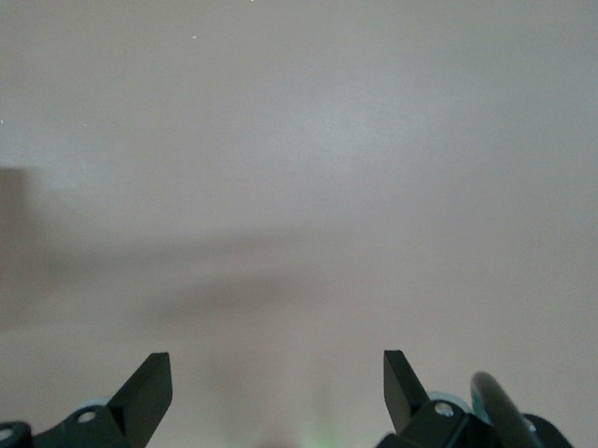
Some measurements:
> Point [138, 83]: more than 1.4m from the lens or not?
No
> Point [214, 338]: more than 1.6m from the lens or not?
No
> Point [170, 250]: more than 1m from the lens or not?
No
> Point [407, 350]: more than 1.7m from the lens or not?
No
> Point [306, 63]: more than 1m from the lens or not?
No
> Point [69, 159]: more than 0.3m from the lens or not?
Yes
